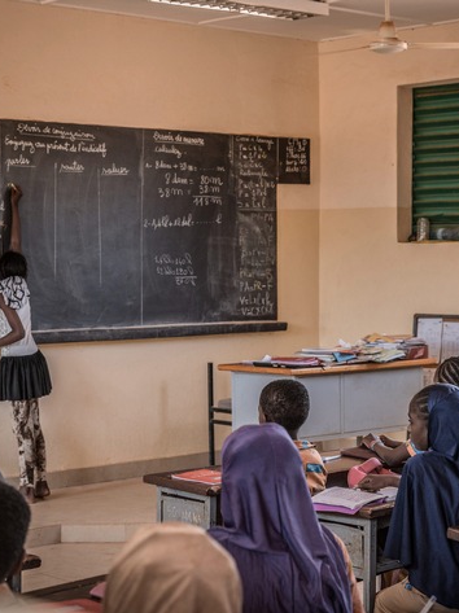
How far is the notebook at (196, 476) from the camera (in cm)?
450.8
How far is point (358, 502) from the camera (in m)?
4.184
